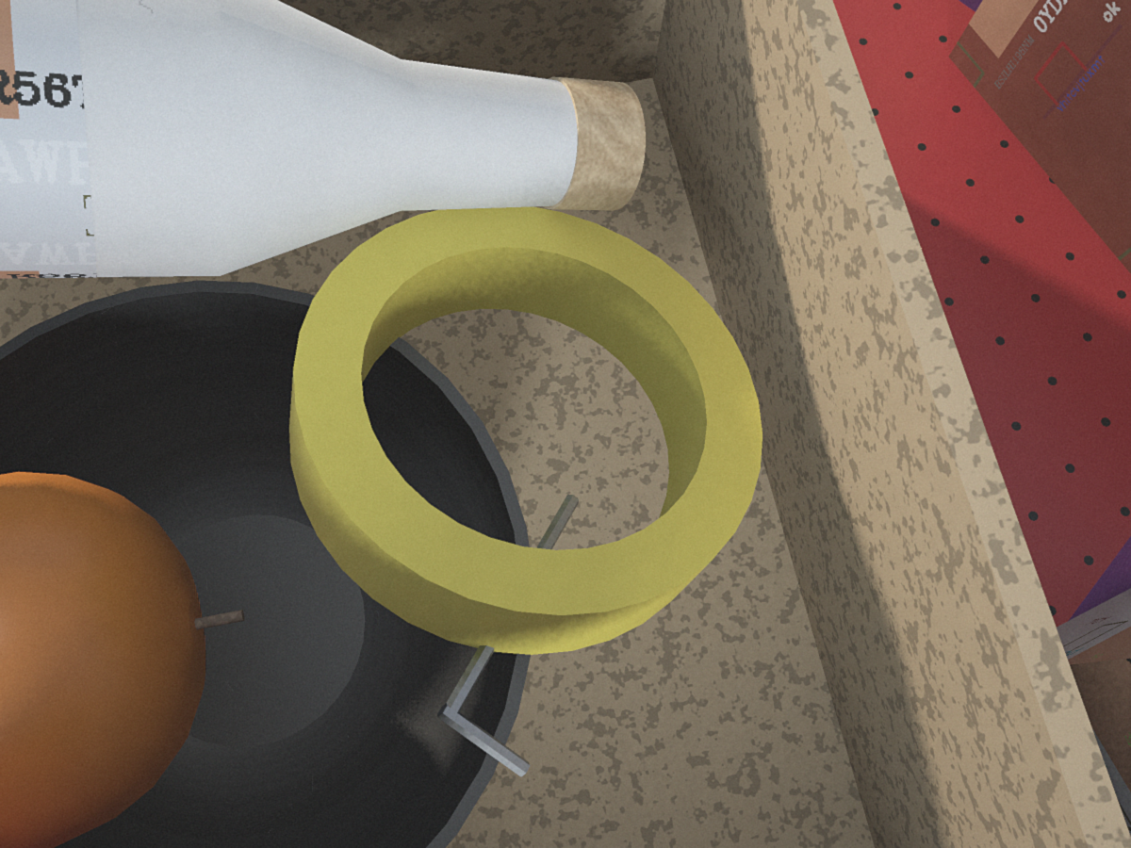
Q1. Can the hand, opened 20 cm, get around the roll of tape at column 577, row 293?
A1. yes

